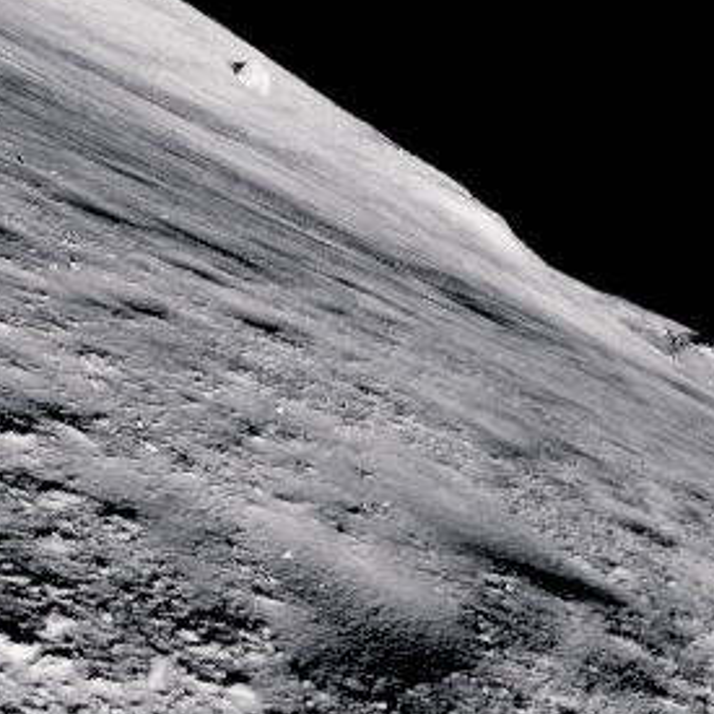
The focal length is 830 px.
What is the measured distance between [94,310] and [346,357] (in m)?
2.67

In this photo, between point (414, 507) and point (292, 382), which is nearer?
point (414, 507)

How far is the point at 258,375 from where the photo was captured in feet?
16.2

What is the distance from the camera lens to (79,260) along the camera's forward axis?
536cm

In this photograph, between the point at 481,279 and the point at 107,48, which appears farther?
the point at 107,48

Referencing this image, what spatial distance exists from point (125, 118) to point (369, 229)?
12864 millimetres

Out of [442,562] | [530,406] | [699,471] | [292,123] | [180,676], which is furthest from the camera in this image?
[292,123]

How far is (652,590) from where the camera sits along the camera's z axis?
189 inches

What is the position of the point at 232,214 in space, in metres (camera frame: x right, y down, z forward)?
(-1.97, -2.26, 13.15)

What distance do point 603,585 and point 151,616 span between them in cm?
295

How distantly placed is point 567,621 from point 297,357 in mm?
2870

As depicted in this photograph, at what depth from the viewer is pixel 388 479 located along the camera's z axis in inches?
169

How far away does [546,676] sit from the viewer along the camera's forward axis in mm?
3020

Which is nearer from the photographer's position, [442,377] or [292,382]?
[292,382]

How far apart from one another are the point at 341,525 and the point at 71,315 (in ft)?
6.06

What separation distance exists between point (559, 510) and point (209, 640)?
3.73m

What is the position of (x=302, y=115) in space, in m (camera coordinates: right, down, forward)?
(-4.96, -21.96, 75.52)

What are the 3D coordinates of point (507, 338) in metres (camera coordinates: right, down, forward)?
(3.14, -0.38, 17.32)

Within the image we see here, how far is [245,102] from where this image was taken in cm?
6695

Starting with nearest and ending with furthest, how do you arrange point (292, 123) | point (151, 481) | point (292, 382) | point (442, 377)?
point (151, 481) < point (292, 382) < point (442, 377) < point (292, 123)

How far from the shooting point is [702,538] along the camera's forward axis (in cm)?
708

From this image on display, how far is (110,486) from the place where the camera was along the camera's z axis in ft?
8.94

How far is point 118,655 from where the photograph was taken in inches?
77.3
